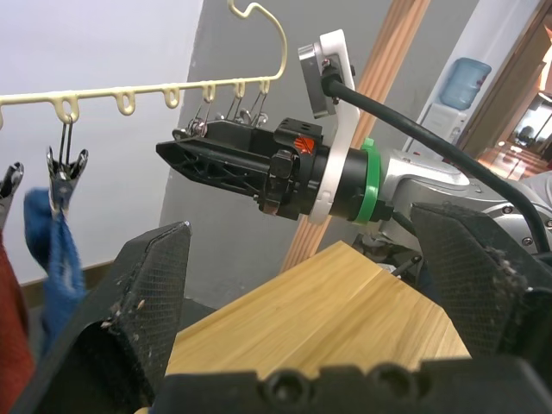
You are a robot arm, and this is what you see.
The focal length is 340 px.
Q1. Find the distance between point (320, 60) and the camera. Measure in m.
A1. Point (320, 60) is at a depth of 0.19 meters.

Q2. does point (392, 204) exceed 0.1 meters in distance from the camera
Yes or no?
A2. yes

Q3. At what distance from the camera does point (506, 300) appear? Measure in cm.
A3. Measured from the camera, point (506, 300) is 7 centimeters away.

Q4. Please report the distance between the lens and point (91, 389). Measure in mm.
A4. The distance from the camera to point (91, 389) is 61 millimeters.

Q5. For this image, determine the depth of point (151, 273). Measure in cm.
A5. The z-distance from the camera to point (151, 273) is 8 centimeters.

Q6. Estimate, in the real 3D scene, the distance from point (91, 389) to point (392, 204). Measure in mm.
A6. The Euclidean distance from point (91, 389) to point (392, 204) measures 204 millimeters.

